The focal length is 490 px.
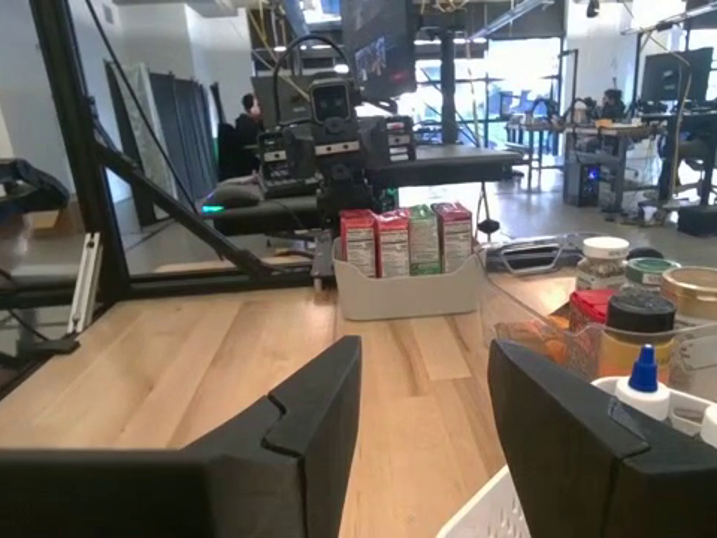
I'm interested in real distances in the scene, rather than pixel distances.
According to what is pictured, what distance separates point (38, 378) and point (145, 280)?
0.278 m

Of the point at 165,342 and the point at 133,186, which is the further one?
the point at 133,186

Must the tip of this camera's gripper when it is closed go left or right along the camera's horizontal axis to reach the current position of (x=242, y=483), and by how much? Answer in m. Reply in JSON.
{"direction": "left", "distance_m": 0.028}

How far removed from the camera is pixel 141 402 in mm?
474

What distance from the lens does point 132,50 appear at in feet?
16.033

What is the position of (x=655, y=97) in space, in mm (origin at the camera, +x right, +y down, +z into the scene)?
(2376, -1372, 3724)

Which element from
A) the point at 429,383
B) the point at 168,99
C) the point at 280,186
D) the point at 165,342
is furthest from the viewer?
the point at 168,99

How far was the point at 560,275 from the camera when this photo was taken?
0.728 m

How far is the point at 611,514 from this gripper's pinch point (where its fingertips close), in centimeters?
5.5

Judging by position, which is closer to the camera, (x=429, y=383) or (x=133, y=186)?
(x=429, y=383)

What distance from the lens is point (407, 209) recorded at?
653 mm

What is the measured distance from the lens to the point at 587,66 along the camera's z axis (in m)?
4.379

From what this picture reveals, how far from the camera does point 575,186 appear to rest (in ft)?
14.820

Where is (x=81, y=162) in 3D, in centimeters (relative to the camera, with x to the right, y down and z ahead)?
(-38.5, -14.9, 69.9)

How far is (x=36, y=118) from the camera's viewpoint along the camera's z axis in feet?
14.319

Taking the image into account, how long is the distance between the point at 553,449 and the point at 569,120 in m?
4.924

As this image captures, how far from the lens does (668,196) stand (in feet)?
12.899

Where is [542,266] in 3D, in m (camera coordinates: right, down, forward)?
(0.303, -0.004, 0.778)

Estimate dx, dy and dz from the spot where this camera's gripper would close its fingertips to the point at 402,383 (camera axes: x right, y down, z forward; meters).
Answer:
(0.026, 0.092, 0.363)

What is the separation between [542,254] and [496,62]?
436.0 centimetres

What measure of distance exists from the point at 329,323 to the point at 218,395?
18.4 centimetres

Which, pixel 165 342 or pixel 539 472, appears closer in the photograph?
pixel 539 472

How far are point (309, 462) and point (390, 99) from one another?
1.193 m

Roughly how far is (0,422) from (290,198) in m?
0.793

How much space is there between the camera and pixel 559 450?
6.9 centimetres

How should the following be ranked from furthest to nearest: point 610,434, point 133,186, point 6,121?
point 6,121
point 133,186
point 610,434

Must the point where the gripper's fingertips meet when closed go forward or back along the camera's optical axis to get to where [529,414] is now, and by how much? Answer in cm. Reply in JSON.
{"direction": "back", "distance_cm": 2.8}
